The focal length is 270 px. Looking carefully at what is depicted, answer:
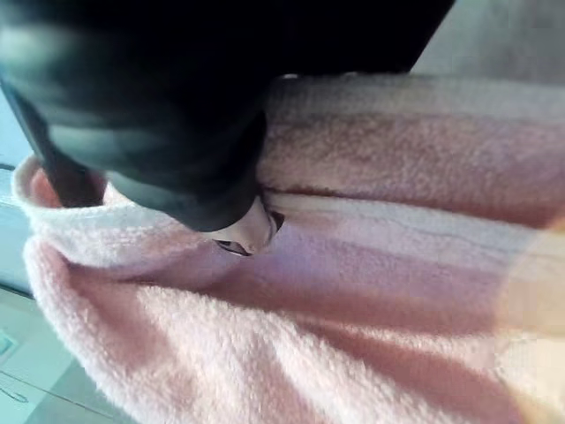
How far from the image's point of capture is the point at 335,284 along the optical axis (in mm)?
107

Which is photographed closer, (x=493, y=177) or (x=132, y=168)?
(x=132, y=168)

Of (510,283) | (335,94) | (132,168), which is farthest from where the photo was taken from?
(510,283)

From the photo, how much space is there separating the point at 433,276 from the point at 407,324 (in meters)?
0.02

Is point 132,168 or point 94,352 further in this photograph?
point 94,352

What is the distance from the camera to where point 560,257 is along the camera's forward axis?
90mm

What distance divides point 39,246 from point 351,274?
0.382ft

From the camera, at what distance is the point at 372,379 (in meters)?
0.10

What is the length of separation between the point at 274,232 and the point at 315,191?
21mm

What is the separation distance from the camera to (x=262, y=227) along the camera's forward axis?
87 millimetres

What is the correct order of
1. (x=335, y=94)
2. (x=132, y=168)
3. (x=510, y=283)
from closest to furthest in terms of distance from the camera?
1. (x=132, y=168)
2. (x=335, y=94)
3. (x=510, y=283)

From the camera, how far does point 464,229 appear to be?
0.296ft

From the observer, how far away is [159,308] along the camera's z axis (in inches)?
3.87

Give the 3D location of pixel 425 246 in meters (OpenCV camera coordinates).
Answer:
(0.054, 0.009, 0.096)

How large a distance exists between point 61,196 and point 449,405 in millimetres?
162

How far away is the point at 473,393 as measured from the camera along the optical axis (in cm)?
10.1

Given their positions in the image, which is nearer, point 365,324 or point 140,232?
point 140,232

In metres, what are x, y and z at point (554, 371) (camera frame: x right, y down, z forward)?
(0.112, 0.060, 0.102)

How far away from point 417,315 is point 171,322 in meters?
0.10

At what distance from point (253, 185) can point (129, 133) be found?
3.5 cm

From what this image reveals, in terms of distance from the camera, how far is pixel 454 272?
0.10 meters

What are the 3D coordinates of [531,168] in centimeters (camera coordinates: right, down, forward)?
(7.8, -1.6, 8.0)

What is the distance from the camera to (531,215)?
0.291 feet
